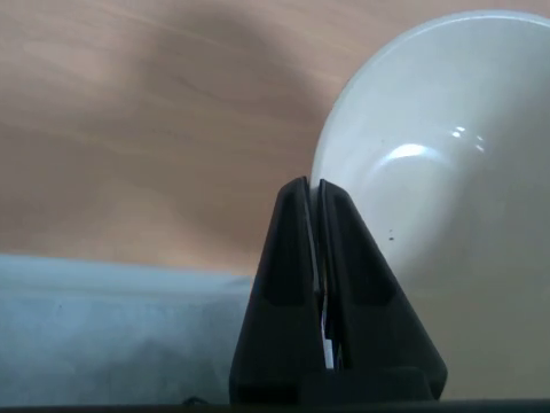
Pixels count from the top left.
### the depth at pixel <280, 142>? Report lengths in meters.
0.223 m

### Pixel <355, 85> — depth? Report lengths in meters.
0.120 m

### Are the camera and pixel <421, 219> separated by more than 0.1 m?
yes

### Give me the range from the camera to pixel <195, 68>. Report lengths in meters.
0.209 m

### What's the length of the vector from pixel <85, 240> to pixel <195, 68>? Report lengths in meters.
0.108 m

